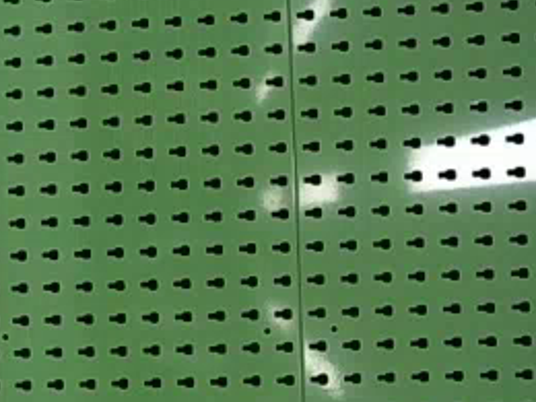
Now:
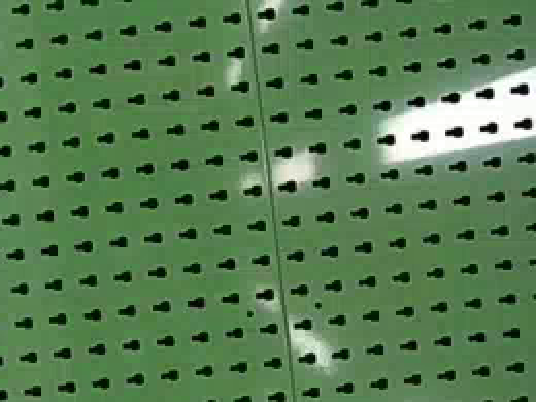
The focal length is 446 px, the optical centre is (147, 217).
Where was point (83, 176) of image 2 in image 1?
[120, 186]
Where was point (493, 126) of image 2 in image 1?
[521, 171]
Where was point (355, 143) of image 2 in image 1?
[383, 176]
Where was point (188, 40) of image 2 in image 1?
[230, 66]
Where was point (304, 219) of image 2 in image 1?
[327, 245]
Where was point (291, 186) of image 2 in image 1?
[317, 212]
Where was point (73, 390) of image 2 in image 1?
[93, 387]
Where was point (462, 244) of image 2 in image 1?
[481, 282]
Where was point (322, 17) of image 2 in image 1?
[360, 54]
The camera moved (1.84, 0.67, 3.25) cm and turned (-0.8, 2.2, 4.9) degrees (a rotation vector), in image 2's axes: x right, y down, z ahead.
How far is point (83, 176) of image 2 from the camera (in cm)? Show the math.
In image 1: (120, 186)
Lens distortion: small
With the camera's turn undone = (120, 186) rotated by (0.8, -2.2, -4.9) degrees = (100, 183)
Shift in x = 100 − 83 = 17 px
Pixels from centre = 100 − 147 = -47 px
Depth = (focal length × move right − pixels from centre × move ahead) / shift = (446 × 1.84 − (-47) × 3.25) / 17 = (820.64 − (-152.75)) / 17 = 973.39 / 17 = 57.3 cm
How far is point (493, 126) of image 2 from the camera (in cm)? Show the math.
In image 1: (521, 171)
Lens distortion: small
With the camera's turn undone = (521, 171) rotated by (0.8, -2.2, -4.9) degrees = (488, 136)
Shift in y = 136 − 126 = 10 px
Pixels from centre = 136 − 217 = -81 px
Depth = (focal length × move down − pixels from centre × move ahead) / shift = (446 × 0.67 − (-81) × 3.25) / 10 = (298.82 − (-263.25)) / 10 = 562.07 / 10 = 56.2 cm
